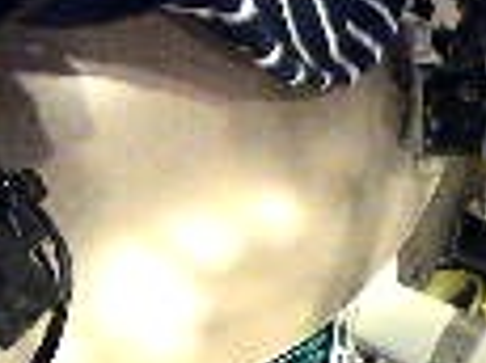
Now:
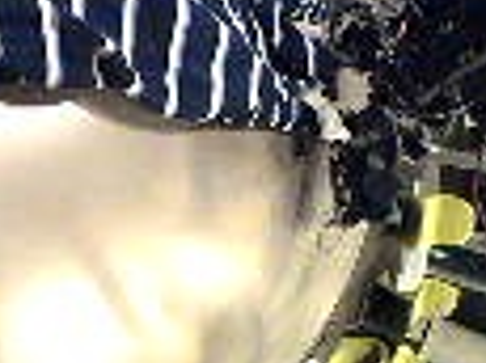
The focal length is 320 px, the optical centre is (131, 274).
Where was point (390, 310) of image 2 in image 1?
[483, 240]
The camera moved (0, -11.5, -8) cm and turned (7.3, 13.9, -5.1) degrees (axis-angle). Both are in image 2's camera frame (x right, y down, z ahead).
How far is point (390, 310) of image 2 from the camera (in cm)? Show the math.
In image 1: (483, 240)
Lens distortion: too large to triangulate
Depth by eye ≈ 254.5 cm
